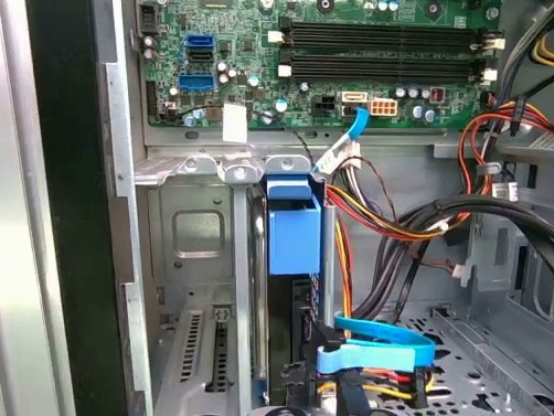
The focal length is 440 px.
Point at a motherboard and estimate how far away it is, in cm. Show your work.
Position in the image: (302, 41)
Edge pixels: (141, 43), (502, 43)
Apparent span = 502 - 141 = 361 px
Physical span: about 24.5 cm
Depth = focal length * physical span / apparent span = 440 * 24.5 / 361 = 29.9 cm
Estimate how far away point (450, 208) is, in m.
0.29
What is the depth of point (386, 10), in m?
0.30
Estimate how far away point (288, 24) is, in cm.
28.1
